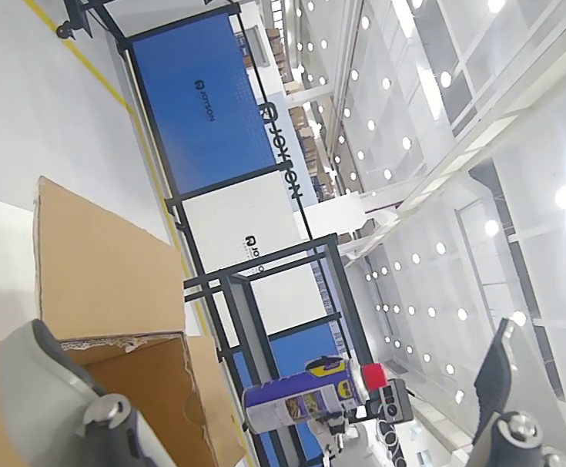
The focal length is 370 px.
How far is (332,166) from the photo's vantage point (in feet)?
22.08

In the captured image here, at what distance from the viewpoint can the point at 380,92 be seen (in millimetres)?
6296

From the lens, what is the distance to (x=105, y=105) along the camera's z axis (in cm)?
286.5

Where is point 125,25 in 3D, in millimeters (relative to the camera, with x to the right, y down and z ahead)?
(-1342, -1757, 3579)

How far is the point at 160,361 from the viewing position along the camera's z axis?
53.8cm

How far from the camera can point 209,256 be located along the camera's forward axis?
10.851ft

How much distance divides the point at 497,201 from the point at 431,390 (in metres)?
3.67

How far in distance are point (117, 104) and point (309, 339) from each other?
2.39 meters

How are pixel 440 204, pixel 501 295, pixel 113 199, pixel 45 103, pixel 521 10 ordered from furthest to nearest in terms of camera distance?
pixel 440 204 > pixel 501 295 > pixel 521 10 > pixel 113 199 > pixel 45 103

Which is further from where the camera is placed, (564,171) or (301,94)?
(301,94)

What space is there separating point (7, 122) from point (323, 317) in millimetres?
2443

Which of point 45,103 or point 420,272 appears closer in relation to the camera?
point 45,103

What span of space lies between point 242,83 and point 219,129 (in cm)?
45.0

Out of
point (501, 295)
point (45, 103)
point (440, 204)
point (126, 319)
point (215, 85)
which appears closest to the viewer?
point (126, 319)

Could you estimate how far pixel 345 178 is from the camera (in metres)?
6.73

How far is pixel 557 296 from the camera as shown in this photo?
14.474 ft

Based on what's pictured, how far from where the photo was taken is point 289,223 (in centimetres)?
328.1

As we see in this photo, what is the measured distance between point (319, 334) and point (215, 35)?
110.09 inches

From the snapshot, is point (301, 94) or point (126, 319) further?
point (301, 94)

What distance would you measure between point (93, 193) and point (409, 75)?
470.7cm

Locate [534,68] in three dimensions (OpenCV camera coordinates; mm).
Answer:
(2699, -1795, 4006)

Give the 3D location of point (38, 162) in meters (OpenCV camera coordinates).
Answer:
(-1.093, -0.310, 1.800)

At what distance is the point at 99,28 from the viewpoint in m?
3.30
